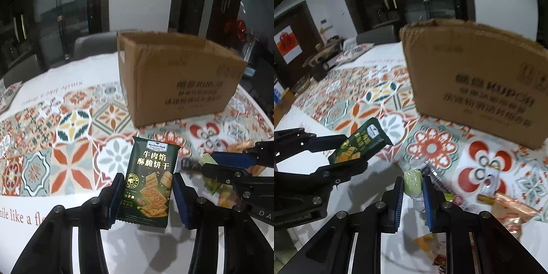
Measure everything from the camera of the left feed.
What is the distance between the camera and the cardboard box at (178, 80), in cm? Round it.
Approx. 17 centimeters.

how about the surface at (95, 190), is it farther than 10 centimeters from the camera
Yep.

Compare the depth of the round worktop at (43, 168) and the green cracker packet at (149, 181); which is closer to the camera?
The green cracker packet.

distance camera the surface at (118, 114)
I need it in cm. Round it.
Approx. 27 centimeters.

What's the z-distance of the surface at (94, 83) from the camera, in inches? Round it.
Approx. 14 inches.

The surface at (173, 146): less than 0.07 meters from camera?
Nope.

